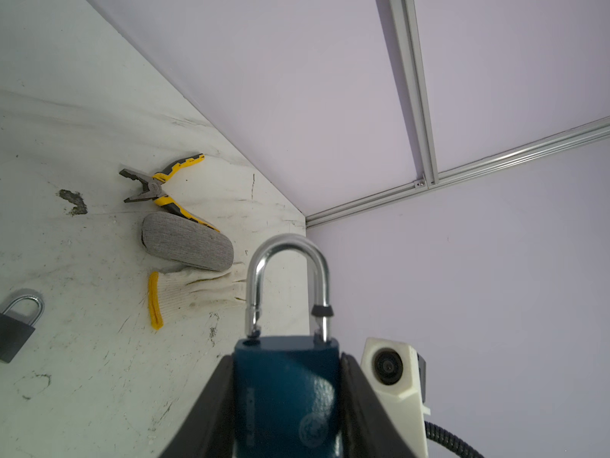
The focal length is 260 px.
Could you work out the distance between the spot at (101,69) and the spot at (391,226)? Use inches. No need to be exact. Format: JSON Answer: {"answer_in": 28}
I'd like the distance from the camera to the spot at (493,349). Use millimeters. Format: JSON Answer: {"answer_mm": 565}
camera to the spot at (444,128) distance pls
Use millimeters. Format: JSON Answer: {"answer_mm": 593}
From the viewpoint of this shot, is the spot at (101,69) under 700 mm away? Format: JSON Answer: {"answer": true}
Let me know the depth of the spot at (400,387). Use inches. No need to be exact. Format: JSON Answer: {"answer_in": 7}
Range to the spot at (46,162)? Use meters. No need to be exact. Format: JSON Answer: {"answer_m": 0.26}
